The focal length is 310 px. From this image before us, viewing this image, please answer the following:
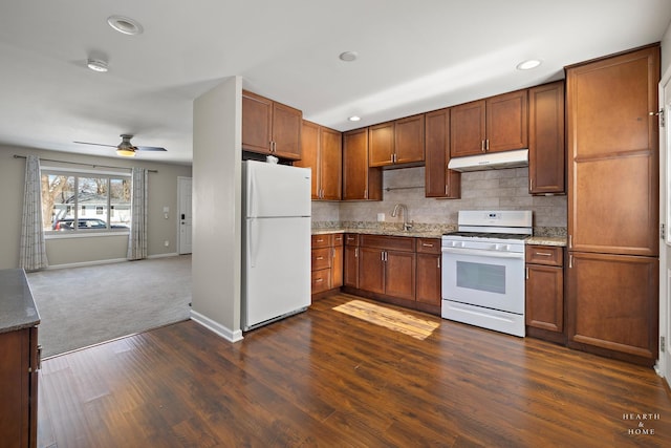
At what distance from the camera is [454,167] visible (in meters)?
3.44

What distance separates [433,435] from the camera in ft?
5.32

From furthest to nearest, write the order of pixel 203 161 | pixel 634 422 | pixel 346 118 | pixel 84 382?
pixel 346 118, pixel 203 161, pixel 84 382, pixel 634 422

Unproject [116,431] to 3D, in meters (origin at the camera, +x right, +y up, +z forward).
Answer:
(-1.18, -1.12, 1.66)

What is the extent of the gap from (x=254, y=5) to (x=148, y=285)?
4.49m

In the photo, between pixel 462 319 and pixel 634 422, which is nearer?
pixel 634 422

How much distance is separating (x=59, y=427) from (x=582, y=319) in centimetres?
368

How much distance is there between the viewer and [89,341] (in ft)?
9.16

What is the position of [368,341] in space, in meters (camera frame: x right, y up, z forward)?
(0.30, -1.07, 2.80)

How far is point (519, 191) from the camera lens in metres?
3.38

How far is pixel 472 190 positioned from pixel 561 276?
138 centimetres

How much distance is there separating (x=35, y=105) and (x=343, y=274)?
4213mm

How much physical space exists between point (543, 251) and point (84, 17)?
3892mm

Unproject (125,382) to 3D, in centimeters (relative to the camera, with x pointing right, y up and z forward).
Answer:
(-146, -110, 213)

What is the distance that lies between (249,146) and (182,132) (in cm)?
236

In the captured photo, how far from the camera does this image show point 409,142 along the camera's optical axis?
153 inches

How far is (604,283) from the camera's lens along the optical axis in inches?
96.2

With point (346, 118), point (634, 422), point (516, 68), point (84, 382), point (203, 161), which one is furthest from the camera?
point (346, 118)

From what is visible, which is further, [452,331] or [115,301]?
[115,301]

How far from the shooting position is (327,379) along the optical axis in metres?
2.17

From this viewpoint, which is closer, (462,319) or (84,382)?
(84,382)

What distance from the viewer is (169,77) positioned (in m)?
2.79

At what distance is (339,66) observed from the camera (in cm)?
262
